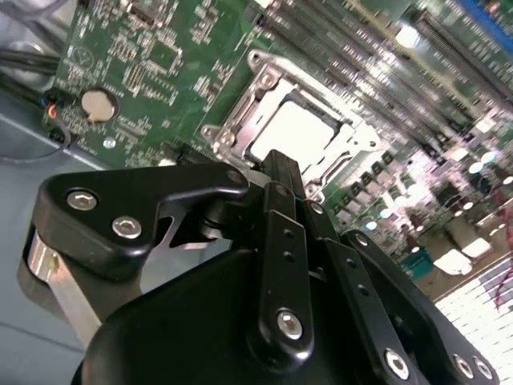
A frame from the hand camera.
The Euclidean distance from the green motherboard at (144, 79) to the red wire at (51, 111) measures 58 mm.
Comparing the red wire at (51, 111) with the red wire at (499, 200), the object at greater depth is the red wire at (499, 200).
